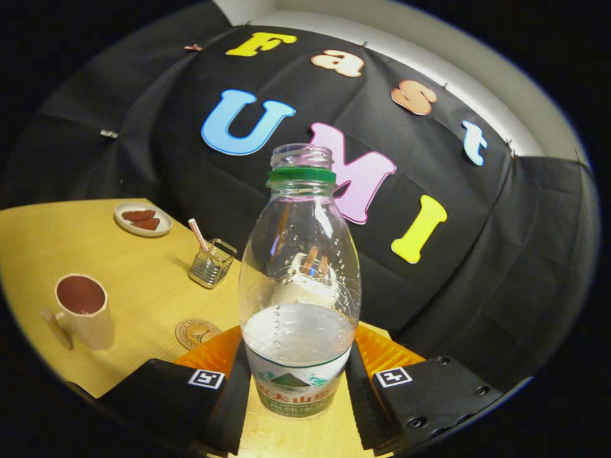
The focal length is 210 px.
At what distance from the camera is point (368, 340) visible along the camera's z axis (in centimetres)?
10.3

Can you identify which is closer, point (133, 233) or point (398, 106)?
point (133, 233)

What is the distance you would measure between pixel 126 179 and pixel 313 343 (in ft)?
3.61

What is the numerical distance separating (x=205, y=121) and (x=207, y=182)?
0.982 feet

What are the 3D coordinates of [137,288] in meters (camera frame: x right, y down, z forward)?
(-0.334, 0.132, 0.300)

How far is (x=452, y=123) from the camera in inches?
26.35

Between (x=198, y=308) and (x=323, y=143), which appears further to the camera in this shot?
(x=323, y=143)

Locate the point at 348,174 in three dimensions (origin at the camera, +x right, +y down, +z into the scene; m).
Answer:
(0.146, -0.213, 0.679)

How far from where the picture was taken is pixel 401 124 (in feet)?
2.19

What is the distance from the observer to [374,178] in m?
0.68

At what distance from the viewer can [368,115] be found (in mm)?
659

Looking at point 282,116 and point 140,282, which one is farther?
point 282,116

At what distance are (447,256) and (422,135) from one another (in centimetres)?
58.5

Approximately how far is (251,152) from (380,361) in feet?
2.43

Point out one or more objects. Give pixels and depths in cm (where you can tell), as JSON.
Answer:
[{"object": "yellow wooden table", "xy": [140, 286], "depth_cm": 31.0}, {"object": "round brown coaster", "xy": [197, 333], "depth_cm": 27.1}, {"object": "small wire basket", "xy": [212, 263]}, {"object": "clear plastic bottle", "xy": [298, 280]}, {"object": "white plate", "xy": [142, 218], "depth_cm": 54.4}, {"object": "beige cup", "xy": [84, 312]}]

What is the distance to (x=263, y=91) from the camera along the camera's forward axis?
637mm

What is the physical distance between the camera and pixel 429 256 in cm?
73.0

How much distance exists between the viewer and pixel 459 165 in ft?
2.26
